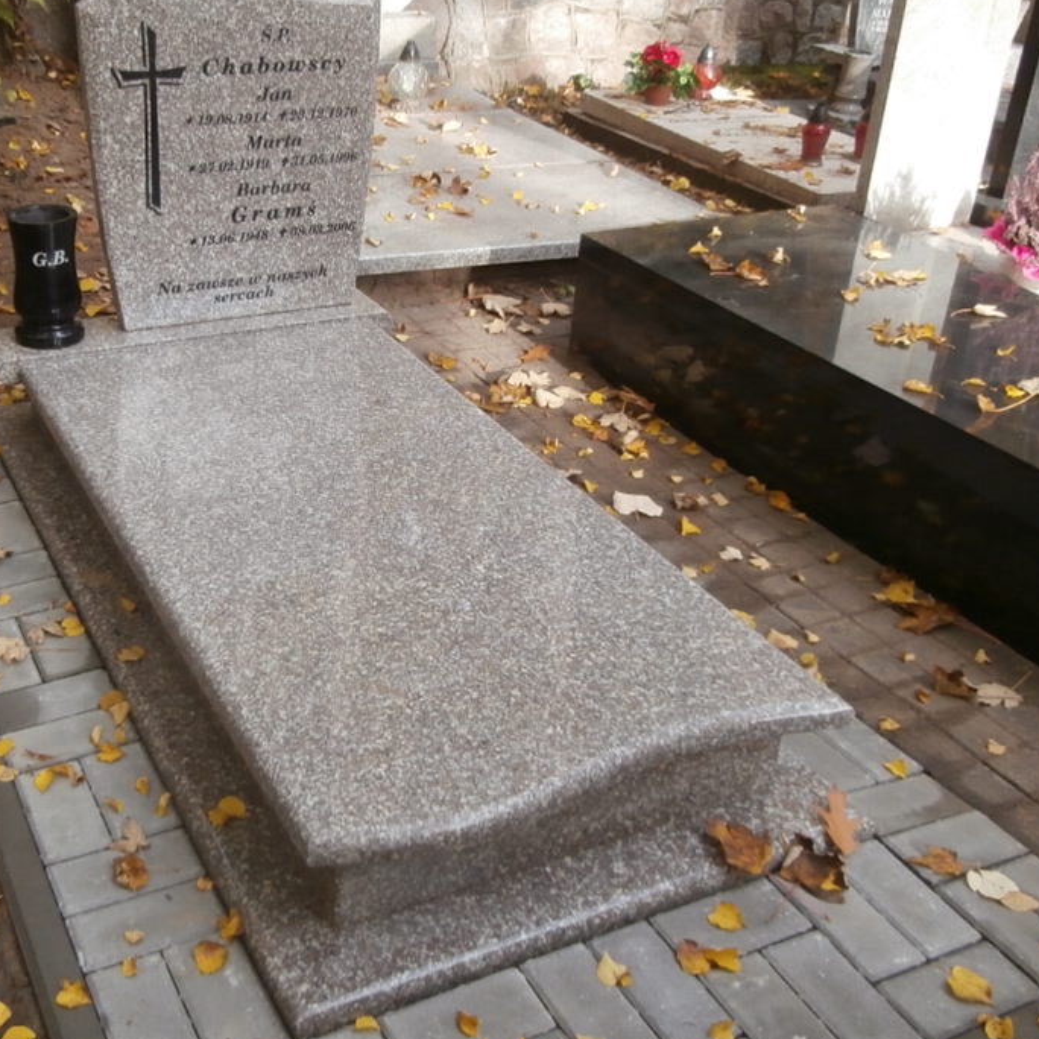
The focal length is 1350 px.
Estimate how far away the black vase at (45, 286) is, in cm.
284.6
